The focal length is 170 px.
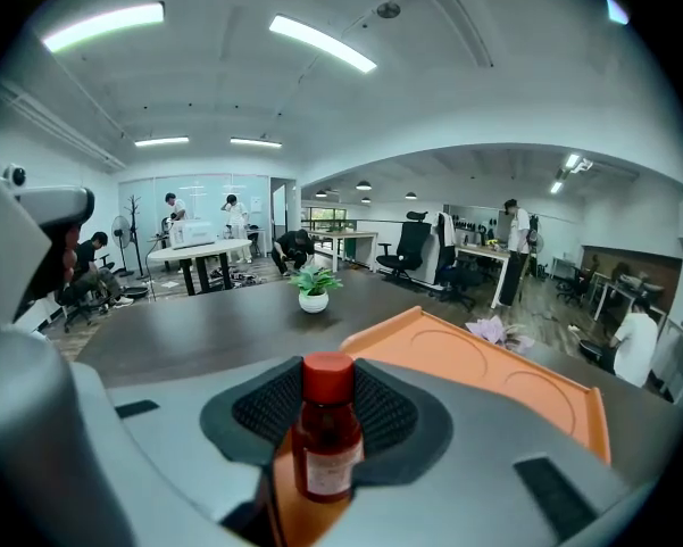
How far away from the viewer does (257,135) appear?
3823 millimetres

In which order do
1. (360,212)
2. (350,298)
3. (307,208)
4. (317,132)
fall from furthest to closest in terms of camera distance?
(360,212) > (307,208) > (317,132) > (350,298)

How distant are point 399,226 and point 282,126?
412.0 centimetres

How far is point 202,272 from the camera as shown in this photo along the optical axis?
1.261 meters

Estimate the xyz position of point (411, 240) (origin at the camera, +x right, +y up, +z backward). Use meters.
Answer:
(1.042, 0.485, -2.425)

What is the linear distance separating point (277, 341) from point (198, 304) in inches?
10.82

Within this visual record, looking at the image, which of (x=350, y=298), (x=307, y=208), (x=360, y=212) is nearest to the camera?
(x=350, y=298)

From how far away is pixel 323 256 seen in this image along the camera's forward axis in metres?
4.831

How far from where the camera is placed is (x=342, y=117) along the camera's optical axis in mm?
3234

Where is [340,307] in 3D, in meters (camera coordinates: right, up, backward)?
(-0.003, -0.083, -0.412)

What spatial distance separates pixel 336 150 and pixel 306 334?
460.9cm

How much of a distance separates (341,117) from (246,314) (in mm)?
4802

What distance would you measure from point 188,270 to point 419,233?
294.3 cm

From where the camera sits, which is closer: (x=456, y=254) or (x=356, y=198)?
(x=456, y=254)

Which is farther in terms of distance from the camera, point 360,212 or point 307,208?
point 360,212

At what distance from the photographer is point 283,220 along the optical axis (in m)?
3.486

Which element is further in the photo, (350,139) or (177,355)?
(350,139)

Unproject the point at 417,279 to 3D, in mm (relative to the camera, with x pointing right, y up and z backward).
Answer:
(1227, -90, -2650)

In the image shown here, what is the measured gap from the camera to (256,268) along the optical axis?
3404 millimetres

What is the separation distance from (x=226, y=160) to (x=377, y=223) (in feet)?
14.933

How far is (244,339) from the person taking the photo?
0.885 feet

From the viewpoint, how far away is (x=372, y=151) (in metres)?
2.952

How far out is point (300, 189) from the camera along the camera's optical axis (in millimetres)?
5232
